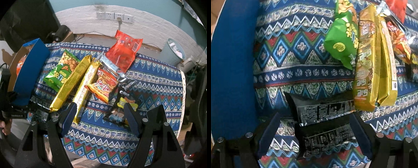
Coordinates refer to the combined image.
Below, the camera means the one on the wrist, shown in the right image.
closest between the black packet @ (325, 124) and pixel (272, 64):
black packet @ (325, 124)
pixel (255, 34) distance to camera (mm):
175
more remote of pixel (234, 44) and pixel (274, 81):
pixel (274, 81)
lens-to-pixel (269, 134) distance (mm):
82
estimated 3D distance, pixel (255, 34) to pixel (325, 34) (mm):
133
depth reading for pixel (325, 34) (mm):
177
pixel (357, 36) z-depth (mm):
170
